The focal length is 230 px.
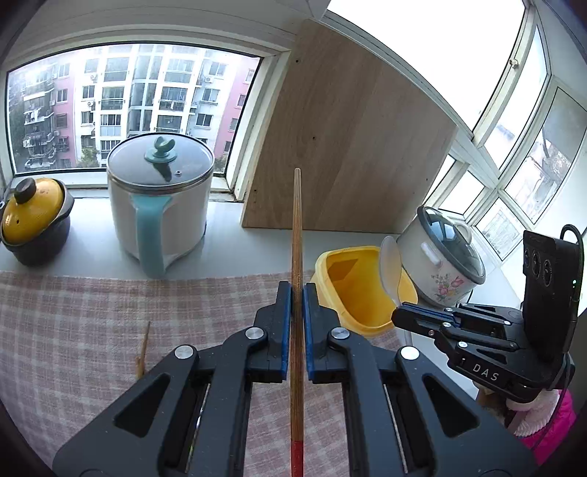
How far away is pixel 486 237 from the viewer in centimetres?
124.9

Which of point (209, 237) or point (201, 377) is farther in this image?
point (209, 237)

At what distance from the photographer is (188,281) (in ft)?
1.04

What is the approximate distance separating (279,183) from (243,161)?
10.3cm

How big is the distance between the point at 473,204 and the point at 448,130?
3.758ft

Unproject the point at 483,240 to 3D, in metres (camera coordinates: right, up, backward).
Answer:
(1.388, -0.062, -1.229)

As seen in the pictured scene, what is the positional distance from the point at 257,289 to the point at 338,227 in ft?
0.94

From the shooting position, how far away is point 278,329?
0.08m

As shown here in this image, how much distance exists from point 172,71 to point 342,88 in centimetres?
32.0

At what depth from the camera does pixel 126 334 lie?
0.22 m

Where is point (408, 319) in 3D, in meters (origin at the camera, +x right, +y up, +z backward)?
(0.092, -0.070, -0.156)

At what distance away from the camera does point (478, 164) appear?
31.03 inches

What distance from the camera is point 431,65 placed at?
1.462ft

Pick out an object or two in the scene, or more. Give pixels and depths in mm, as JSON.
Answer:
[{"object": "red-tipped chopstick", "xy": [296, 264], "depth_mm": 130}]

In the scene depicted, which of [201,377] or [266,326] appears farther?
[266,326]

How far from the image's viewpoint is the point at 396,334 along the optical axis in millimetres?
384

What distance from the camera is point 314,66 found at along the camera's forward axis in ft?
0.98

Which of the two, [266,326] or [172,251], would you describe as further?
[172,251]
